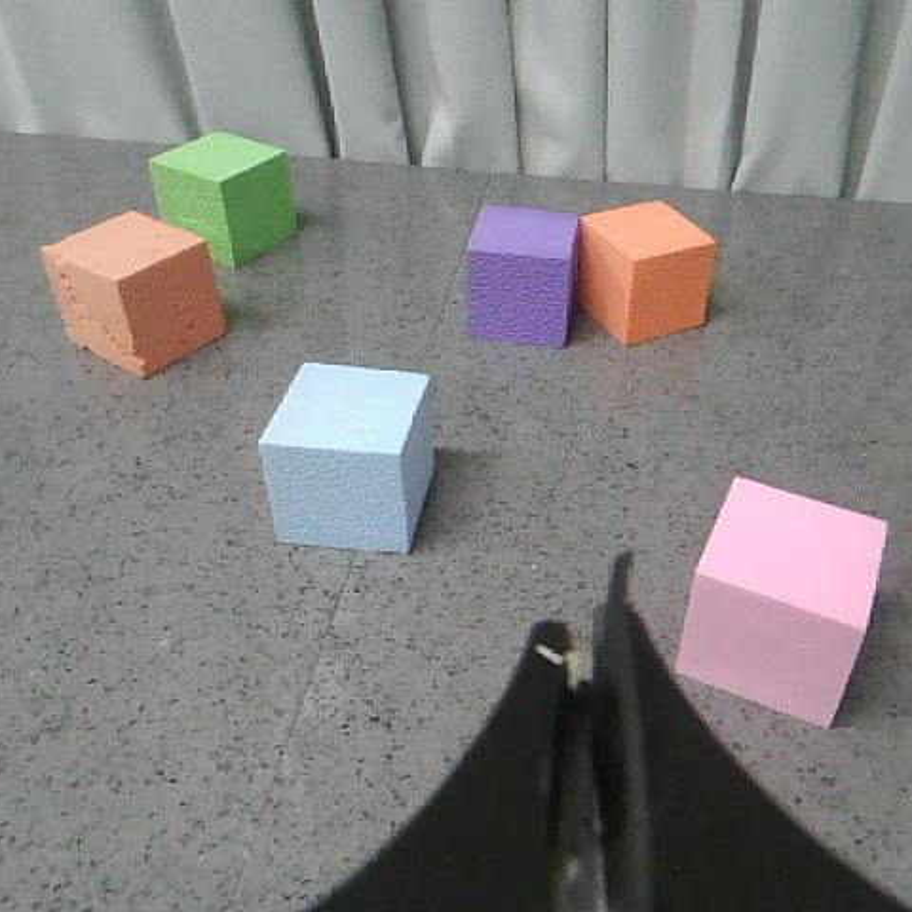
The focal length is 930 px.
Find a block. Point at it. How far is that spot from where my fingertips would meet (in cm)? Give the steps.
Where the fingertips would meet: pixel (595, 690), depth ≈ 11.7 cm
Block: pixel (791, 561), depth ≈ 34.7 cm
Forward = object depth − fingertip depth = 34.7 − 11.7 = 23.0 cm
Right of the fingertips ≈ 7.8 cm
Down from the fingertips ≈ 1.5 cm
Distance = √(forward² + right² + down²) = √(23.0² + 7.8² + 1.5²) = 24.3 cm
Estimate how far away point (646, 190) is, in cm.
74.8
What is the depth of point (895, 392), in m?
0.54
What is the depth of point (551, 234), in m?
0.55
